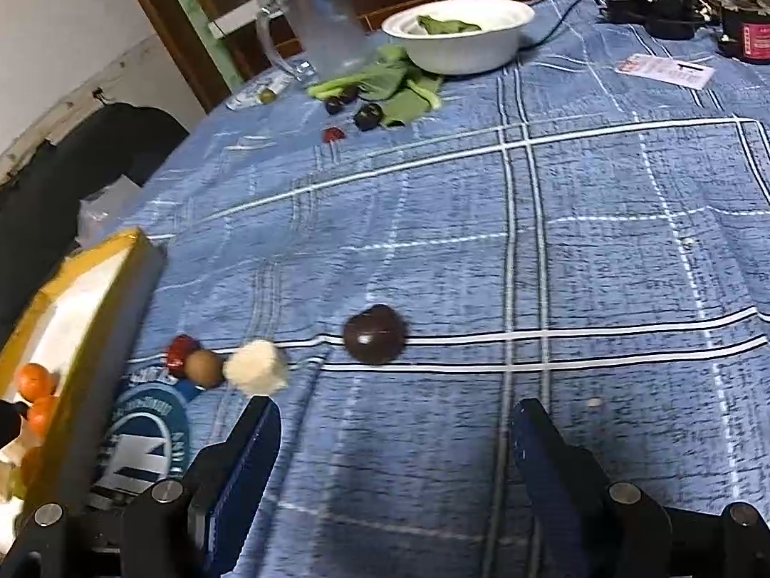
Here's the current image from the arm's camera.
**Question:** Which side of the small orange at pixel column 33, row 378, left or right in the camera view, faces away from the dark round fruit at pixel column 373, row 333?
**Answer:** left

**Question:** To tow the dark round fruit at pixel column 373, row 333 farther from the small orange at pixel column 33, row 378, which way should the robot drag it, left or right?
**Answer:** right

